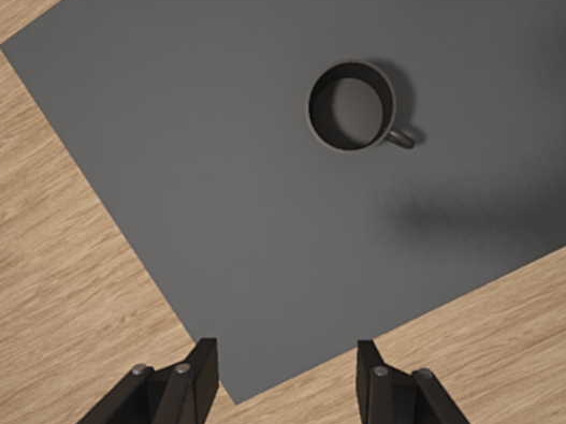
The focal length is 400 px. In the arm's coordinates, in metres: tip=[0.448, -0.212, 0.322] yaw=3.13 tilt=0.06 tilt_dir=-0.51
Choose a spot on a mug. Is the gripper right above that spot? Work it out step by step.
Mug: at (353, 107)
Spot straight below the gripper: (318, 218)
Gap right in the image ≈ 0.040 m
Gap up in the image ≈ 0.138 m
Image right, in the arm's axes = (cos(yaw), sin(yaw)) = (cos(3.13), sin(3.13)) = (-1.000, 0.012)
Image up, in the arm's axes = (-sin(yaw), cos(yaw)) = (-0.012, -1.000)
Move = gap right × image right + gap up × image up = 0.040 × (-1.000, 0.012) + 0.138 × (-0.012, -1.000) = (-0.042, -0.138) m
Goal = tip + move = (0.448, -0.212) + (-0.042, -0.138) = (0.406, -0.350) m
Distance to move = √((-0.042)² + (-0.138)²) = 0.144 m
Lined up (within 0.02 m)? 0.144 ≥ 0.02, so no
